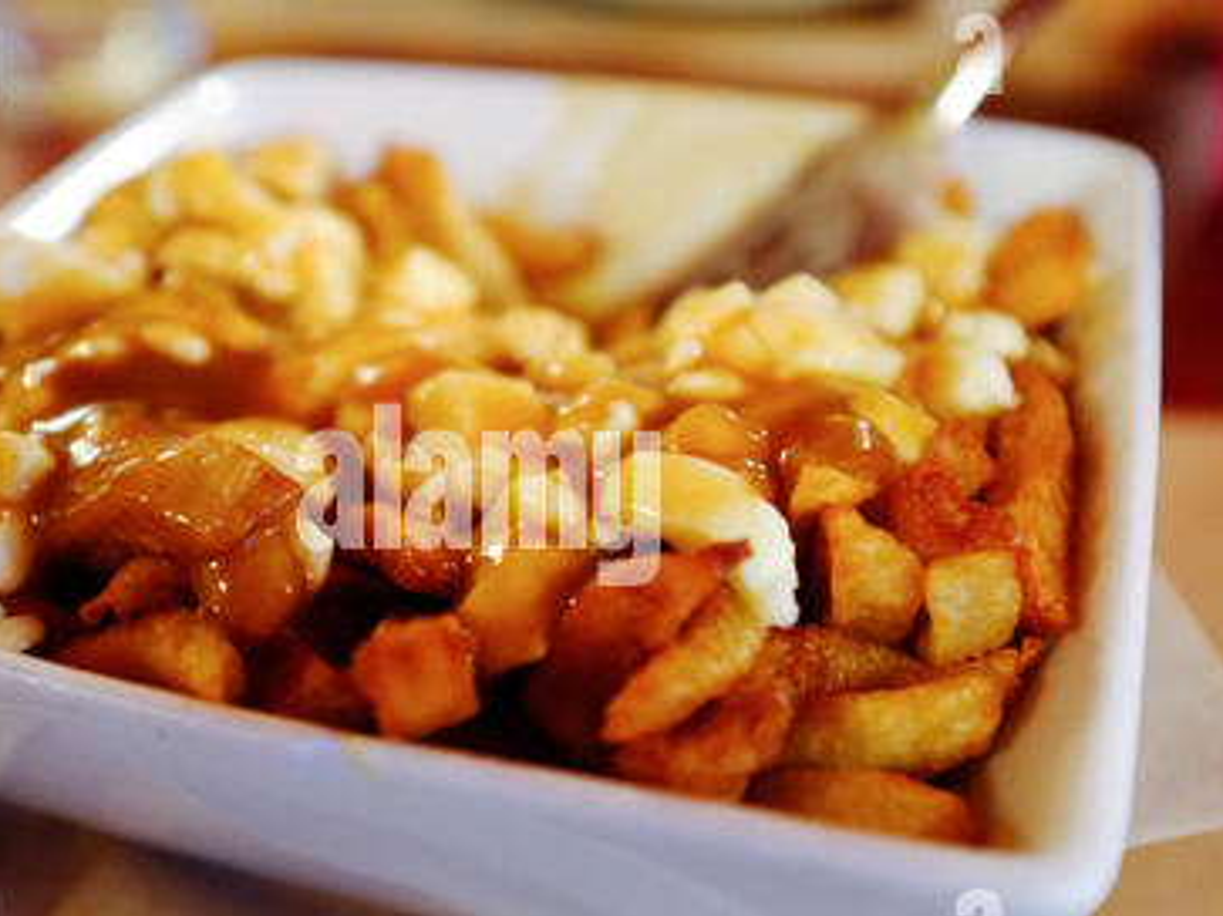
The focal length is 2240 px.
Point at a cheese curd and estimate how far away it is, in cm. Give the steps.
Location: (709, 520)
Opposite edges: (621, 463), (796, 584)
Size in pixels = sqrt((796 - 621)^2 + (584 - 463)^2) = 213 px
True size: about 3.0 cm
Distance from the camera = focal length * true size / size in pixels = 2240 * 3.0 / 213 = 31.5 cm
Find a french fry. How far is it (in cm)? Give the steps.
Location: (1039, 496)
Opposite edges: (1029, 365), (1046, 634)
Size in pixels = sqrt((1046 - 1029)^2 + (634 - 365)^2) = 270 px
True size: about 4.1 cm
Distance from the camera = focal length * true size / size in pixels = 2240 * 4.1 / 270 = 34.0 cm
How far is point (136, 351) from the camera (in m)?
0.382
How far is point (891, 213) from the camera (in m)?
0.435
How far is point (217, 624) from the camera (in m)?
0.319
